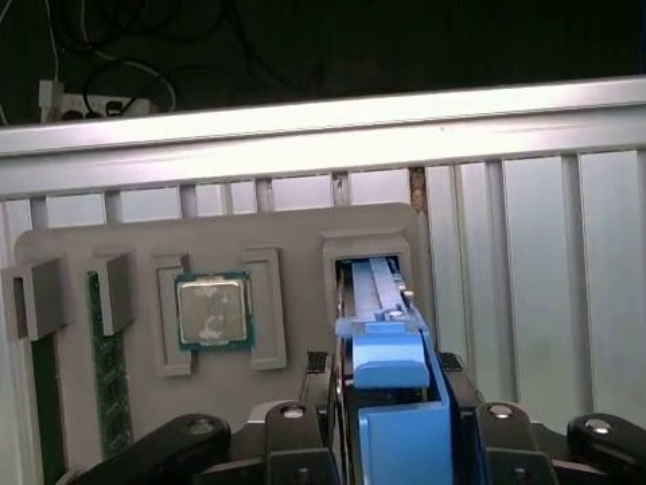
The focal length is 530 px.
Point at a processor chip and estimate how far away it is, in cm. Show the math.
Location: (214, 313)
Edge pixels: (211, 275), (216, 347)
Size in pixels = sqrt((216 - 211)^2 + (347 - 275)^2) = 72 px
True size: about 3.6 cm
Depth = focal length * true size / size in pixels = 530 * 3.6 / 72 = 26.5 cm
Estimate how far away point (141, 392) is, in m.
0.271
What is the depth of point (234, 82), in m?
1.117
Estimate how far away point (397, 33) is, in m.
1.112
